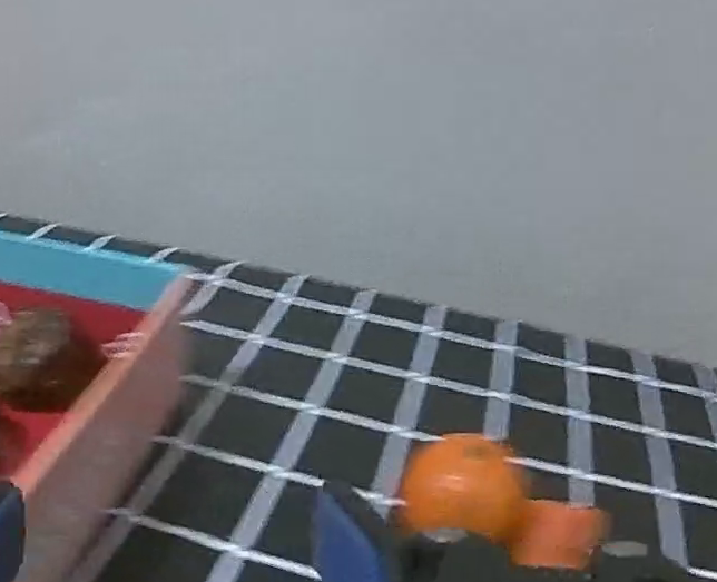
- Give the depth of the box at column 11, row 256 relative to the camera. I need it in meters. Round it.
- It's roughly 0.31 m from the lens.
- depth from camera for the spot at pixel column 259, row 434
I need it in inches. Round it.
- Looks like 12 in.
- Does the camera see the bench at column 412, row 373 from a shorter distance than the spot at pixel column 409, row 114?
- Yes.
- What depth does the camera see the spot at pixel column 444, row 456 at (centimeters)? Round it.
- The depth is 26 cm.
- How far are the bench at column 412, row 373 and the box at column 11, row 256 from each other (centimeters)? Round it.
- Roughly 18 cm in a straight line.
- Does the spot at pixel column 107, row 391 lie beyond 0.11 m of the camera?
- Yes.
